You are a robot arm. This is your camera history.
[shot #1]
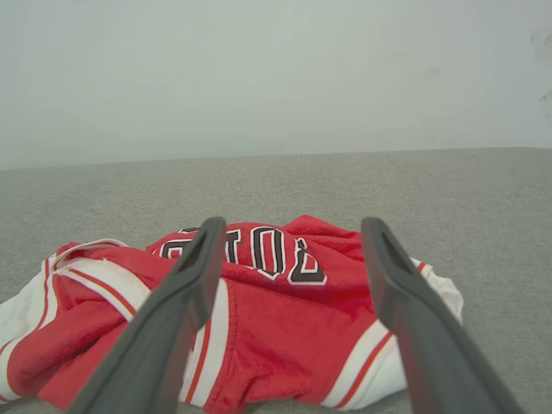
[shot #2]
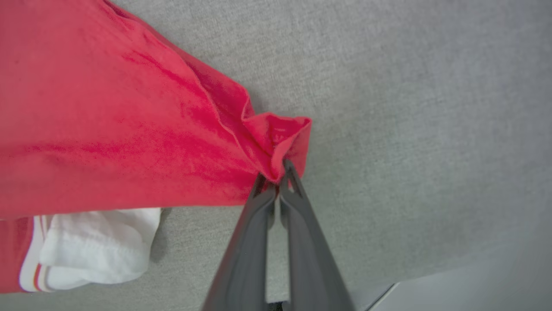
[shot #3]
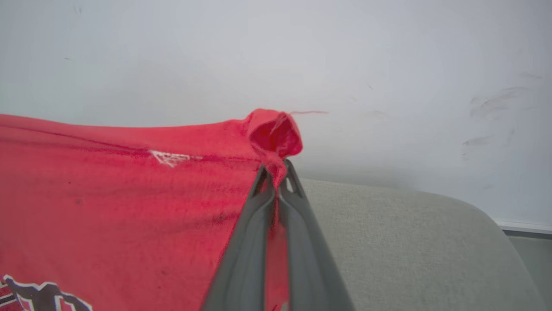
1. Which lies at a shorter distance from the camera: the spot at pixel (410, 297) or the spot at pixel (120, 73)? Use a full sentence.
Of the spot at pixel (120, 73) and the spot at pixel (410, 297), the one nearer the lens is the spot at pixel (410, 297).
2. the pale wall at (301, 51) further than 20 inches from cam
no
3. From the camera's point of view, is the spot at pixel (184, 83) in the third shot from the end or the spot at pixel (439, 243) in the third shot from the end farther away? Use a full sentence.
Looking at the spot at pixel (439, 243) in the third shot from the end and the spot at pixel (184, 83) in the third shot from the end, the one further back is the spot at pixel (184, 83) in the third shot from the end.
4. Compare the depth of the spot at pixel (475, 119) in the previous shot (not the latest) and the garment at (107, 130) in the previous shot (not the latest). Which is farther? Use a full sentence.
In terms of distance to the camera, between the spot at pixel (475, 119) in the previous shot (not the latest) and the garment at (107, 130) in the previous shot (not the latest) the larger belongs to the garment at (107, 130) in the previous shot (not the latest).
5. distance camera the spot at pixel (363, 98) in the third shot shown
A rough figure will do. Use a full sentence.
The distance between the camera and the spot at pixel (363, 98) in the third shot shown comes out to 16 inches.
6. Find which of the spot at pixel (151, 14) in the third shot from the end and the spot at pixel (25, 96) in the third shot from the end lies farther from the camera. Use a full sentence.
Out of the spot at pixel (151, 14) in the third shot from the end and the spot at pixel (25, 96) in the third shot from the end, the one further from the camera is the spot at pixel (25, 96) in the third shot from the end.
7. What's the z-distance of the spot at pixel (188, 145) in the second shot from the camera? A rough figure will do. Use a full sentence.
From where the picture was taken, the spot at pixel (188, 145) in the second shot is about 5 inches away.
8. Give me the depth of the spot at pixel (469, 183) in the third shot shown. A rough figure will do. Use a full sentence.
Relative to the camera, the spot at pixel (469, 183) in the third shot shown sits at a depth of 20 inches.
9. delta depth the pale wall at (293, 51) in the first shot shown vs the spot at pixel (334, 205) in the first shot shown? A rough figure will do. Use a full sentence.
The range offset of the pale wall at (293, 51) in the first shot shown beyond the spot at pixel (334, 205) in the first shot shown is 8 inches.
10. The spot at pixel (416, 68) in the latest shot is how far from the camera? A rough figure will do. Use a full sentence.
The distance between the camera and the spot at pixel (416, 68) in the latest shot comes out to 14 inches.
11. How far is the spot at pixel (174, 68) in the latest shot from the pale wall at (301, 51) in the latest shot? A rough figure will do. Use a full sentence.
The Euclidean distance from the spot at pixel (174, 68) in the latest shot to the pale wall at (301, 51) in the latest shot measures 10 inches.
